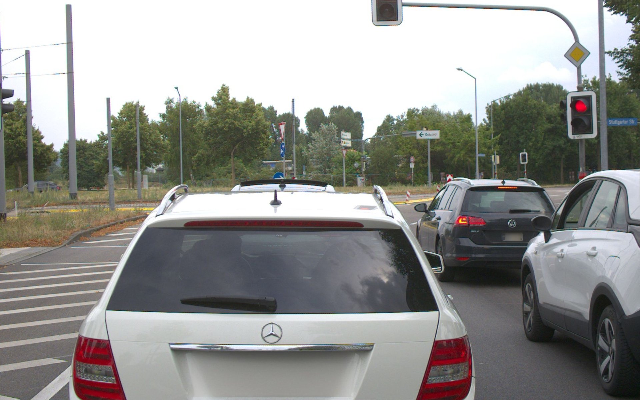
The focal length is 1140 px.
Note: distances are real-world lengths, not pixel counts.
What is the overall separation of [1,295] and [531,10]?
13.8 m

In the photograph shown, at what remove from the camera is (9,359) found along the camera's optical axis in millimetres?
9436

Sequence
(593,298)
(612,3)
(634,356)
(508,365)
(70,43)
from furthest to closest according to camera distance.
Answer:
1. (70,43)
2. (612,3)
3. (508,365)
4. (593,298)
5. (634,356)

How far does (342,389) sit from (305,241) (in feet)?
1.99

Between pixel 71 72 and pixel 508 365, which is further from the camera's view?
pixel 71 72

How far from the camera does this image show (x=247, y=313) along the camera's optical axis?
4.33 meters

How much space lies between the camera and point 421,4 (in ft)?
79.8

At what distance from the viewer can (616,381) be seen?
7879 mm

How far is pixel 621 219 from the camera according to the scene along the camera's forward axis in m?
8.10

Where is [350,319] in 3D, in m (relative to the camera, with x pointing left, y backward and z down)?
(-0.12, -4.32, 0.46)

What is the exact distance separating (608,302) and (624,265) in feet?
1.04

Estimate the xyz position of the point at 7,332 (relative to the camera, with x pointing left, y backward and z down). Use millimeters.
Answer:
(2989, -10990, 1307)

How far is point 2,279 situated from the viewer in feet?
53.7

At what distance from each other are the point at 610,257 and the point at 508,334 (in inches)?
119

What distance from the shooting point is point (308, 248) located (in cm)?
439

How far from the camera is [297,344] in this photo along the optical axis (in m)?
4.28

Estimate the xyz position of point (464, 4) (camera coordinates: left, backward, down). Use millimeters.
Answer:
(-3121, -24258, -4033)

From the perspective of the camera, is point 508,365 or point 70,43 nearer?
point 508,365

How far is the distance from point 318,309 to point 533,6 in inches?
816

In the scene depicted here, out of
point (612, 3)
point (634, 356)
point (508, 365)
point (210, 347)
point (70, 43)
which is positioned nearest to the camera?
point (210, 347)

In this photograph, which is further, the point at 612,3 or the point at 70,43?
the point at 70,43

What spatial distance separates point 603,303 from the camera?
8190 mm

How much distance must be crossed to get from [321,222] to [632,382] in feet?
12.1
